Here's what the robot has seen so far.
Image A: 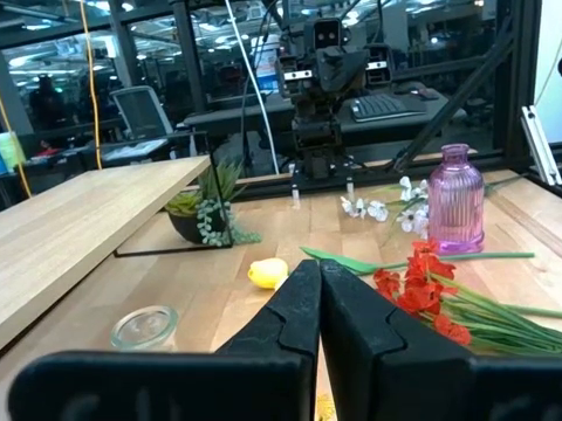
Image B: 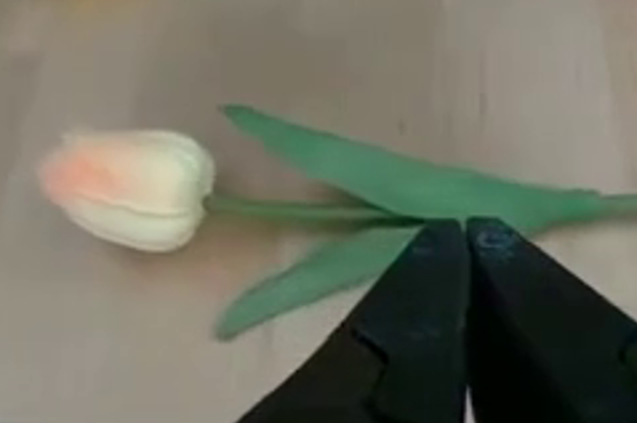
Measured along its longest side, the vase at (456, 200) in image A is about 129 millimetres.
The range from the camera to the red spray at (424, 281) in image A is 356 millimetres.
